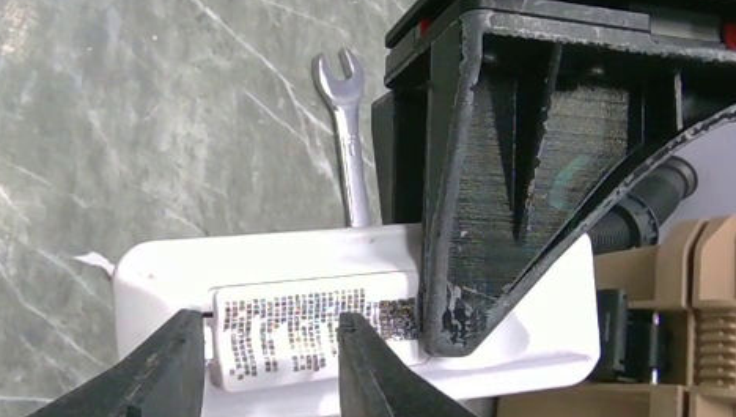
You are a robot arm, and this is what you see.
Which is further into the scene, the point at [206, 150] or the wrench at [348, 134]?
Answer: The wrench at [348, 134].
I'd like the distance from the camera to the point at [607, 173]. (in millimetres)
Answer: About 188 millimetres.
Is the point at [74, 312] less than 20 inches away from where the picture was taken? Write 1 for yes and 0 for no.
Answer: 1
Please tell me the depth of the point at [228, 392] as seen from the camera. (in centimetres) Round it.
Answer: About 16 centimetres.
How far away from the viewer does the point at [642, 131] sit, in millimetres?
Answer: About 191 millimetres.
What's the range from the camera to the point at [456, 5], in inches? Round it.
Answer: About 7 inches.
